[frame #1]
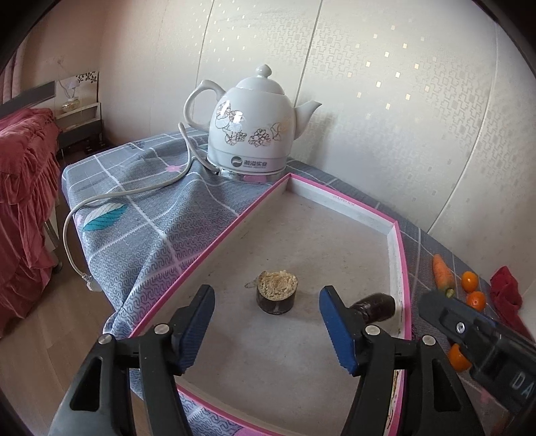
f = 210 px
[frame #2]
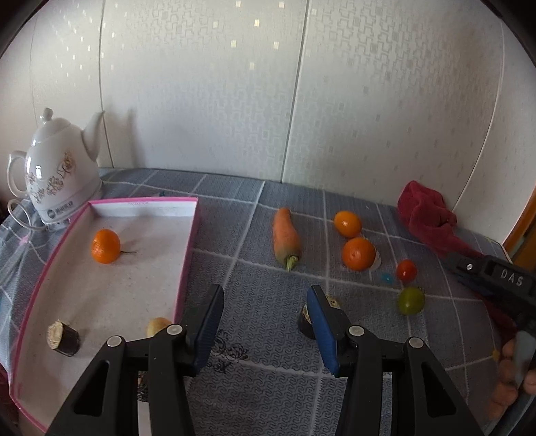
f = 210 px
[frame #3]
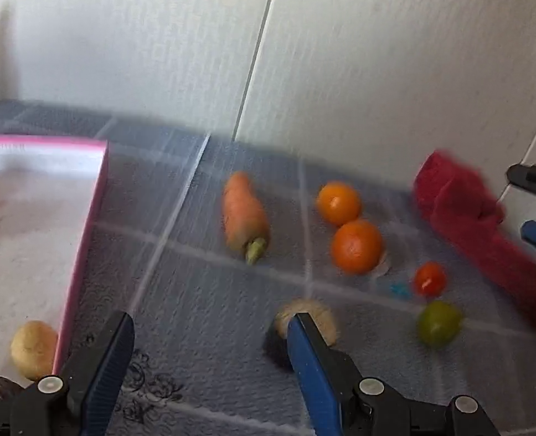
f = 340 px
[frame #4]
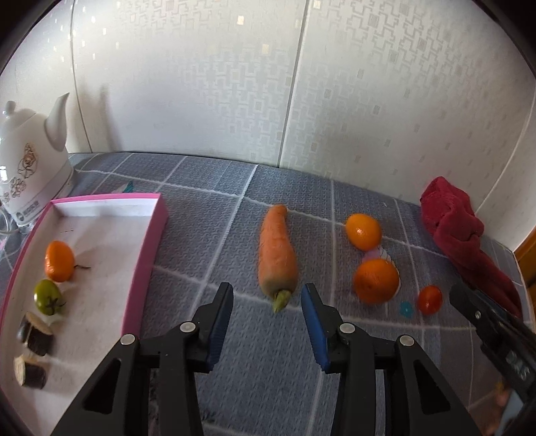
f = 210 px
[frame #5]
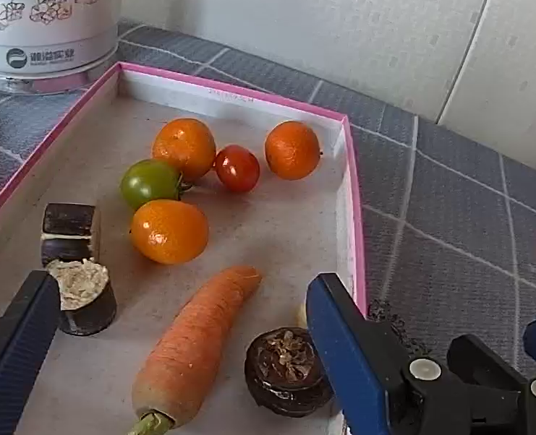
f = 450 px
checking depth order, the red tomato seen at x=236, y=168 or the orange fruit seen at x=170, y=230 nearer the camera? orange fruit
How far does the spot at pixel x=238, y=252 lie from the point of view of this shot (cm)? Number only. 25.3
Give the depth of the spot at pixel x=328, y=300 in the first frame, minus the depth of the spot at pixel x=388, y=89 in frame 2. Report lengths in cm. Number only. -13.8
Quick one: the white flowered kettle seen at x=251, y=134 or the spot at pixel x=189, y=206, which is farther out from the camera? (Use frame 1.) white flowered kettle seen at x=251, y=134
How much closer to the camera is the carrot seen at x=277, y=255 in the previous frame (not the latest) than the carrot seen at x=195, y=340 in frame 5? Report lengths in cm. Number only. 2.5
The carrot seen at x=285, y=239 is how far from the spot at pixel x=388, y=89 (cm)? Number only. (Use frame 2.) 28.0
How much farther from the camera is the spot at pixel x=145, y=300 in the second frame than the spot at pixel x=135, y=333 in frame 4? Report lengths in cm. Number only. 5.6
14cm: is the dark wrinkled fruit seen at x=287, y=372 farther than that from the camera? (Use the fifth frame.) yes
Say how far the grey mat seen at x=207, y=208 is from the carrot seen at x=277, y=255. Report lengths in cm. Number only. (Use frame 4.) 9.9
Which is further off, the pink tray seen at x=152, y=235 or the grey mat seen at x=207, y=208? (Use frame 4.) grey mat
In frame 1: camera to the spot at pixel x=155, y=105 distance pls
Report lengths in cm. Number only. 71.7
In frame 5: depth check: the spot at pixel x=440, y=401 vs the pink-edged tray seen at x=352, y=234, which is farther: pink-edged tray seen at x=352, y=234
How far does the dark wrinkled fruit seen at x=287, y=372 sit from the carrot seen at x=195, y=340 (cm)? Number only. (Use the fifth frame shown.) 4.1
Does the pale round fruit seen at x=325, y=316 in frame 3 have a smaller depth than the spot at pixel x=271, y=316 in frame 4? no
